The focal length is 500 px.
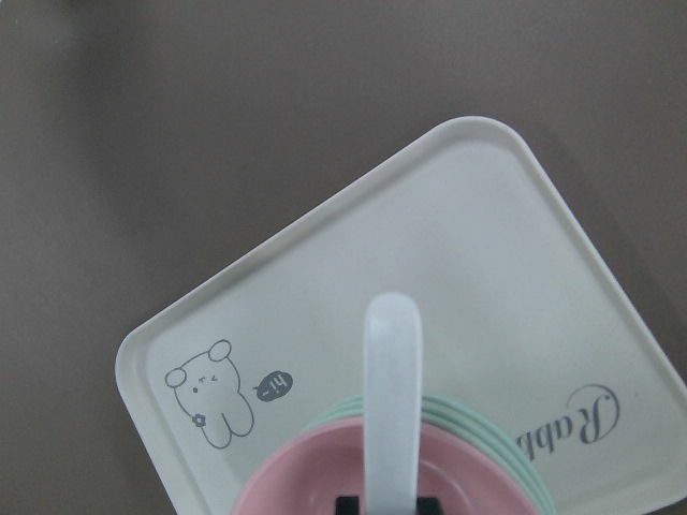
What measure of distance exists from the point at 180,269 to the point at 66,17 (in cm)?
21.1

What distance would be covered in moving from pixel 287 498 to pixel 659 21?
0.947 feet

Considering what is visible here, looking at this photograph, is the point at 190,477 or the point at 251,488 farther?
the point at 190,477

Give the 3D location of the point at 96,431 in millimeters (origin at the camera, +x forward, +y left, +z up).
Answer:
(361, 181, -128)

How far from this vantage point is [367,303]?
0.947 feet

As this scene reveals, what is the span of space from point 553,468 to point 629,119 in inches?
7.17

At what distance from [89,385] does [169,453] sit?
8.3cm

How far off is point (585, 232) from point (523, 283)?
0.040 metres

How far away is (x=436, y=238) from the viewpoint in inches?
10.85

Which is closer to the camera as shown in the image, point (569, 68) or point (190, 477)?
point (569, 68)

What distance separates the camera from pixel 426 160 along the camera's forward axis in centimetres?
27.6

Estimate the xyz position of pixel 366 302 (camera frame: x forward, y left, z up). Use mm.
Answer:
(289, -13, -27)

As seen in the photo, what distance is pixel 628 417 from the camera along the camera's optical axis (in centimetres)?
24.7

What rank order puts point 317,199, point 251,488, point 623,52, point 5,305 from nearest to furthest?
point 251,488, point 623,52, point 317,199, point 5,305

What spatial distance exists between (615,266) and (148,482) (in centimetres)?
32.7

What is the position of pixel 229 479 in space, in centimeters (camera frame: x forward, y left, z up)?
(31.9, 7.4, -14.4)

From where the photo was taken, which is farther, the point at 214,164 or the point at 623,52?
the point at 214,164

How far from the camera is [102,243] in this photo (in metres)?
0.357

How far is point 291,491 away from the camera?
226 mm

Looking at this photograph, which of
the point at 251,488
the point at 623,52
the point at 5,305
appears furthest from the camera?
the point at 5,305

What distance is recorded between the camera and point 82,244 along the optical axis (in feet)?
1.191

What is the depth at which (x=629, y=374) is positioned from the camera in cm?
24.6

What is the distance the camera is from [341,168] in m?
0.295
